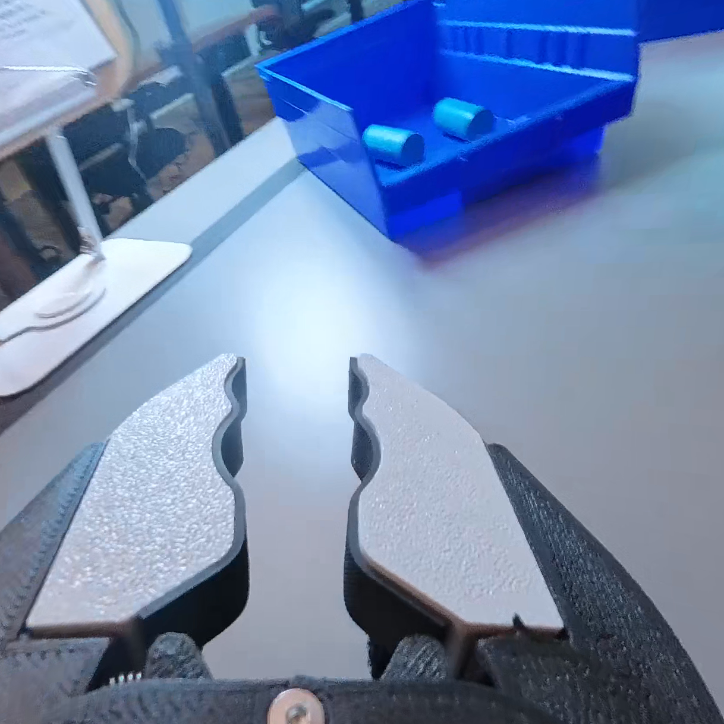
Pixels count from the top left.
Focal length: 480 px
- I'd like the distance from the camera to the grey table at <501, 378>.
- ~266 millimetres.
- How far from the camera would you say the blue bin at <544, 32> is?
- ~444 millimetres.
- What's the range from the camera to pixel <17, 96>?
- ~339 millimetres.
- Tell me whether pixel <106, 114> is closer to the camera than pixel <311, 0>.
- Yes.
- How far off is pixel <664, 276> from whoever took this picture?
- ~302 millimetres.
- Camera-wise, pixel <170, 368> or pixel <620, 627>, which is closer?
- Pixel <620, 627>.
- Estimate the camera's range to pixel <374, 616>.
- ~71 millimetres.
